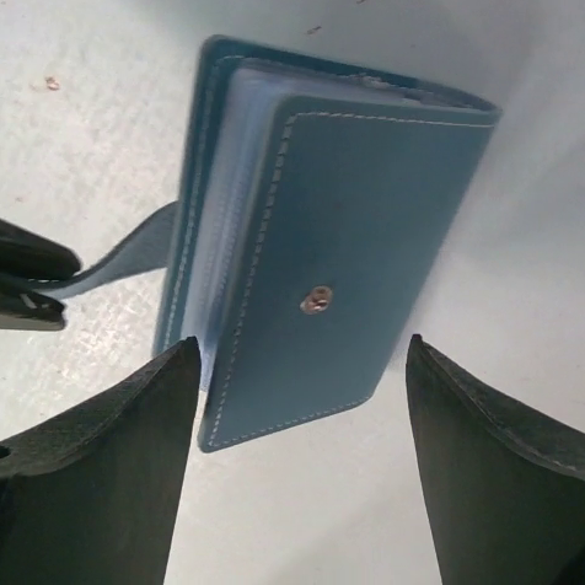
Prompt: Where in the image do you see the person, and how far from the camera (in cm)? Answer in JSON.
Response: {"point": null, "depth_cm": null}

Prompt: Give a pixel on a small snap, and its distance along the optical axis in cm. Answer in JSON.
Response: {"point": [316, 301], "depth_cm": 14}

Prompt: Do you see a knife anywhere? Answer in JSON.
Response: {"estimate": false}

